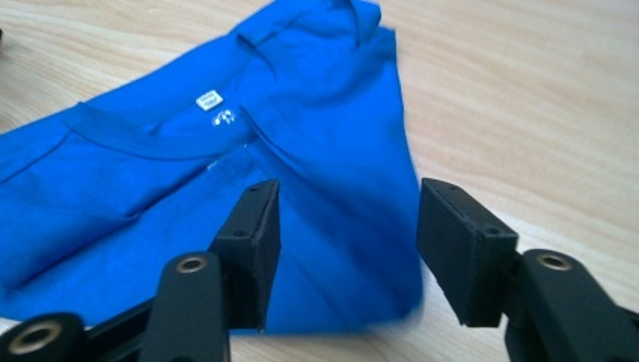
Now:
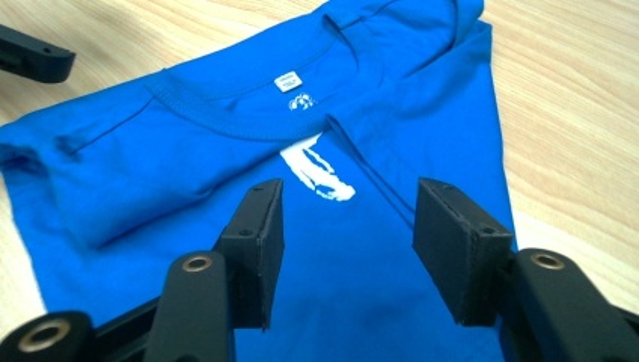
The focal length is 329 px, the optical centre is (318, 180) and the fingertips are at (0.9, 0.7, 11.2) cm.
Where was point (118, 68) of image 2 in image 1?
[32, 106]
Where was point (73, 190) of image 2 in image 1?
out of view
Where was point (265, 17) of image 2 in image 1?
[183, 42]
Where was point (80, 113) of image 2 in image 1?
out of view
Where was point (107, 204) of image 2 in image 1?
[25, 238]
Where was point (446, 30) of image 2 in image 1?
[351, 37]
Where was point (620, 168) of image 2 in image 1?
[513, 140]
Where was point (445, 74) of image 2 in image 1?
[351, 73]
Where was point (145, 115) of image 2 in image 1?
[64, 149]
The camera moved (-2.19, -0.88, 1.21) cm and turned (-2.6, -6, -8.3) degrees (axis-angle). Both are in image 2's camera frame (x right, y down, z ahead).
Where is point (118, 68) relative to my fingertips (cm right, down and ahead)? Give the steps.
In image 1: (32, 106)
Lens distortion: small
With the camera's turn undone = (32, 106) rotated by (2.6, 6, 8.3) degrees = (98, 61)
Parallax in x = 98 - 118 = -20 px
Pixels from centre = 98 - 318 = -220 px
Depth = (focal length * move right - pixels from centre * move ahead) / parallax = (329 * (-2.19) - (-220) * 1.21) / (-20) = (-720.51 - (-266.2)) / (-20) = -454.31 / (-20) = 22.7 cm
Right of the camera ≈ -14.0 cm
Down from the camera ≈ -7.9 cm
Offset = (right, down, depth) - fingertips = (-14.0, -7.9, 22.7) - (0.9, 0.7, 11.2) = (-14.9, -8.6, 11.5) cm
Between the fingers? no
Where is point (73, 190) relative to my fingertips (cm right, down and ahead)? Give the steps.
In image 1: out of view, so can't triangulate
Depth by eye ≈ 15.1 cm
Right of the camera ≈ -11.4 cm
Down from the camera ≈ 0.5 cm
Offset = (right, down, depth) - fingertips = (-11.4, 0.5, 15.1) - (0.9, 0.7, 11.2) = (-12.3, -0.2, 3.9) cm
Between the fingers? no
